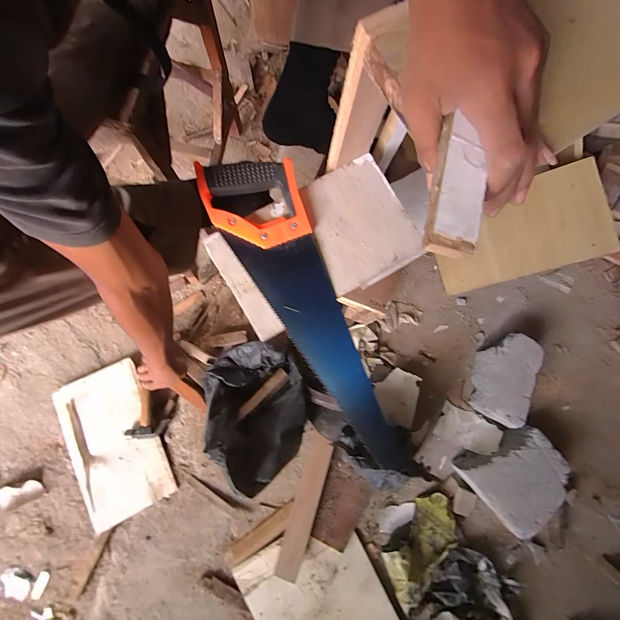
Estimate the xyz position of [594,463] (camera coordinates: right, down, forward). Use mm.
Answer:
(700, 378, 731)

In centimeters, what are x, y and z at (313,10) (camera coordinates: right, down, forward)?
(0.4, -43.8, 43.5)

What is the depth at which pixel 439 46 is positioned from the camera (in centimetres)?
18.5

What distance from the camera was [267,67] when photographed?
0.909 metres

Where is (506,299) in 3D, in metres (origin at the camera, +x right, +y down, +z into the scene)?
(0.531, -0.028, 0.804)

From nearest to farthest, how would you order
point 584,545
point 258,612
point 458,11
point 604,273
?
point 458,11 < point 258,612 < point 584,545 < point 604,273

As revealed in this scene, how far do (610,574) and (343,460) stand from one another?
67.9 cm

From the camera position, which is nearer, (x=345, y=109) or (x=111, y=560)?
(x=345, y=109)

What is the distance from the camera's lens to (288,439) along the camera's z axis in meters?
0.600

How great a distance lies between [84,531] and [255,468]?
19.23 inches

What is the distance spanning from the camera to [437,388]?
0.739 m

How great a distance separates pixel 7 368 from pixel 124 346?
28.4cm

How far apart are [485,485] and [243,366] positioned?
0.604 m

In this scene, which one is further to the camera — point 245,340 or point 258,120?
point 258,120

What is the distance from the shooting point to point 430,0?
18.2cm

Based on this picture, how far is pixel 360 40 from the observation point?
0.782ft

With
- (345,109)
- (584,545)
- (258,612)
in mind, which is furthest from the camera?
(584,545)

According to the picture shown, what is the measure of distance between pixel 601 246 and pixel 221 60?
94.2 cm

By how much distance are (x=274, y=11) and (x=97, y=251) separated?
0.937 meters

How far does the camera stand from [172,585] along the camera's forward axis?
0.652 metres

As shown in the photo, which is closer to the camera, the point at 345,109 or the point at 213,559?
the point at 345,109

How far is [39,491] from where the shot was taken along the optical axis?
699 mm

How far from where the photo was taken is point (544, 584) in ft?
2.259
